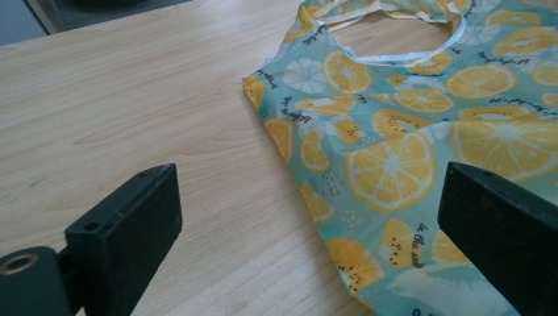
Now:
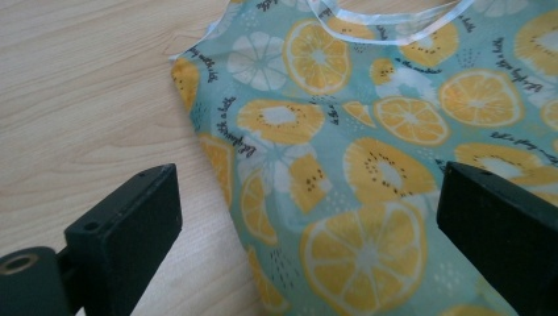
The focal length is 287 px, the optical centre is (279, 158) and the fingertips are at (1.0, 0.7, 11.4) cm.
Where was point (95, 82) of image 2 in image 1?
[168, 113]
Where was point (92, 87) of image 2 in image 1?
[166, 117]
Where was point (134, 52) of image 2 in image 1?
[195, 93]
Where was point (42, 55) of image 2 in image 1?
[130, 99]
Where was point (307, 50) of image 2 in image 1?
[338, 68]
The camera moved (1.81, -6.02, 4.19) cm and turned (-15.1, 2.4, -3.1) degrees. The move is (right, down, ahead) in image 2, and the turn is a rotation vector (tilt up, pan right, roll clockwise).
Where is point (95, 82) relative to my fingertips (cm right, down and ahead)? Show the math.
In image 1: (168, 113)
Lens distortion: small
Corrected for the turn = (168, 113) rotated by (15.1, -2.4, 3.1) degrees = (149, 21)
Disparity in y = 21 - 82 = -61 px
Pixels from centre = 21 - 158 = -137 px
Depth = (focal length · move down - pixels from centre · move ahead) / disparity = (287 · (-6.02) - (-137) · 4.19) / (-61) = (-1727.74 - (-574.03)) / (-61) = -1153.71 / (-61) = 18.9 cm
Right of the camera = (x - centre x) · depth / focal length = (95 - 279) · 18.9 / 287 = -12.1 cm
Down from the camera = (y - centre y) · depth / focal length = (82 - 158) · 18.9 / 287 = -5.0 cm
From the fingertips = (right, down, depth) - fingertips = (-12.1, -5.0, 18.9) - (1.0, 0.7, 11.4) = (-13.1, -5.7, 7.5) cm
If I closed now, would that point be between the fingertips? no
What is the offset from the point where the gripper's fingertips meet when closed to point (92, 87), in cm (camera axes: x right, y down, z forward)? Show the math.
In image 1: (166, 117)
Lens distortion: small
Corrected for the turn = (166, 117) rotated by (15.1, -2.4, 3.1) degrees = (147, 26)
Disparity in y = 26 - 87 = -61 px
Pixels from centre = 26 - 158 = -132 px
Depth = (focal length · move down - pixels from centre · move ahead) / disparity = (287 · (-6.02) - (-132) · 4.19) / (-61) = (-1727.74 - (-553.08)) / (-61) = -1174.66 / (-61) = 19.3 cm
Right of the camera = (x - centre x) · depth / focal length = (92 - 279) · 19.3 / 287 = -12.6 cm
Down from the camera = (y - centre y) · depth / focal length = (87 - 158) · 19.3 / 287 = -4.8 cm
From the fingertips = (right, down, depth) - fingertips = (-12.6, -4.8, 19.3) - (1.0, 0.7, 11.4) = (-13.6, -5.5, 7.9) cm
If I closed now, would that point be between the fingertips? no
